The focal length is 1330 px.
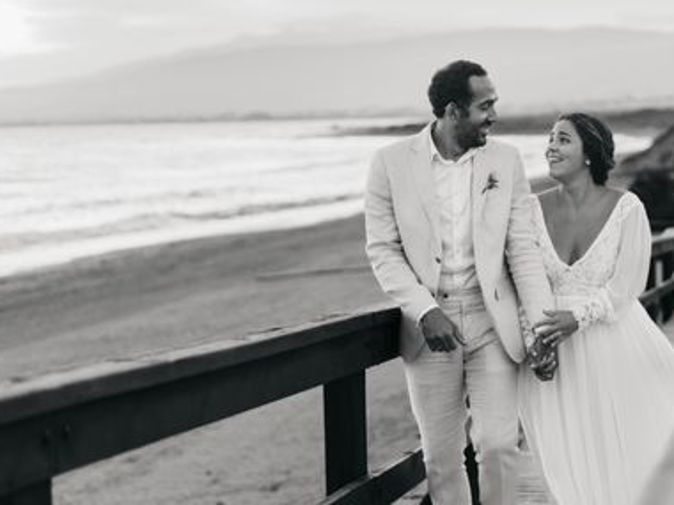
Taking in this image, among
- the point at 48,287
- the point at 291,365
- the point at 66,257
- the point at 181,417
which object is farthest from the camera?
the point at 66,257

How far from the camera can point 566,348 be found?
449 cm

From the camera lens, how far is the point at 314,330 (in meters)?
3.66

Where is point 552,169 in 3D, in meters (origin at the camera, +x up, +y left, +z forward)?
(0.30, -0.76, 4.68)

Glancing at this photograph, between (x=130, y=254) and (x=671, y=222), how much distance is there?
51.1 feet

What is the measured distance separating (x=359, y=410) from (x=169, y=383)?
1.22 meters

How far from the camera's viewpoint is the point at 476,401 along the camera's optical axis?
4.36 m

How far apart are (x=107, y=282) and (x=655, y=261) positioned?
49.2ft

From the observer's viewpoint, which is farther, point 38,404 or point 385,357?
point 385,357

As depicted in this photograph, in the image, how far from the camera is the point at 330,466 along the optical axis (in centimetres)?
398

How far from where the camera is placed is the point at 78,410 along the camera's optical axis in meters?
2.54

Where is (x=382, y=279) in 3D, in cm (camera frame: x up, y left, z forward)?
(-9, -15, 431)

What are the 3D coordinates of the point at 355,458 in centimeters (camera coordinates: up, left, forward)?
(-62, -6, 400)

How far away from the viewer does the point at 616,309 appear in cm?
456

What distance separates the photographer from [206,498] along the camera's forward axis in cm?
947

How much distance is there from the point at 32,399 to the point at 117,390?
315 millimetres

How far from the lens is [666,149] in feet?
206

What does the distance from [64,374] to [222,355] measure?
61 centimetres

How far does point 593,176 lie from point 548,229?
0.25 metres

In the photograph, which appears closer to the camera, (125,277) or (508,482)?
(508,482)

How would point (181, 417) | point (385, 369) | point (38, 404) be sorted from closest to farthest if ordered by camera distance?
1. point (38, 404)
2. point (181, 417)
3. point (385, 369)

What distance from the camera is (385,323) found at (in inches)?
168

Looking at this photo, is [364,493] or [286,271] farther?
[286,271]
